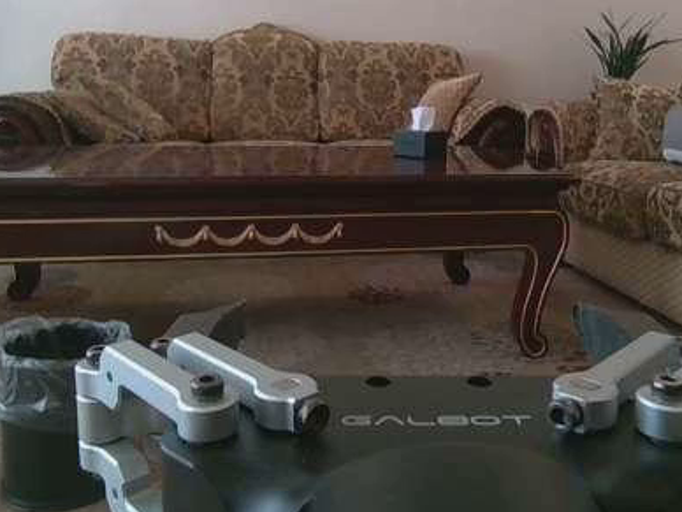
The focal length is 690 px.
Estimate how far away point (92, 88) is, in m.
2.859
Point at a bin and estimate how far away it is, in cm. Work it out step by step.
Location: (44, 400)
Endpoints: (53, 511), (61, 320)
Apparent span = sqrt((61 - 53)**2 + (511 - 320)**2) = 191 px
Real span ~ 33.8 cm
Distance = focal length * real span / apparent span = 690 * 33.8 / 191 = 122.1 cm
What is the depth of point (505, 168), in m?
1.963
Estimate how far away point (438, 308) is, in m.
2.251
